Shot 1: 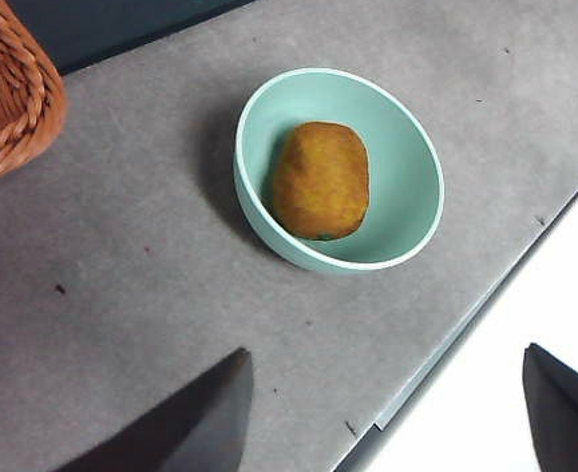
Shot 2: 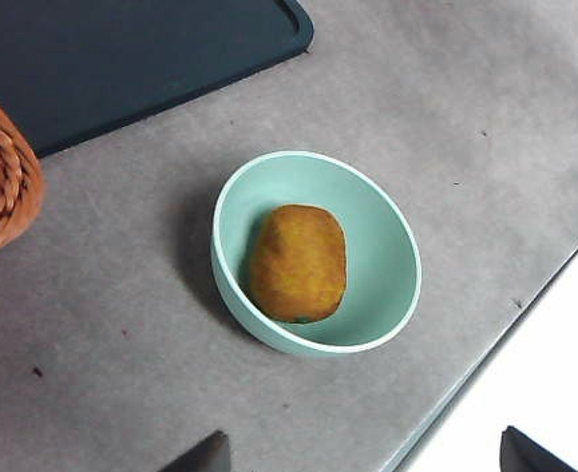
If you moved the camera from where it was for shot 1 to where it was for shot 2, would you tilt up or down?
Up

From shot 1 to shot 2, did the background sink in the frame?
Yes

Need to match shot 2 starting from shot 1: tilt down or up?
Up

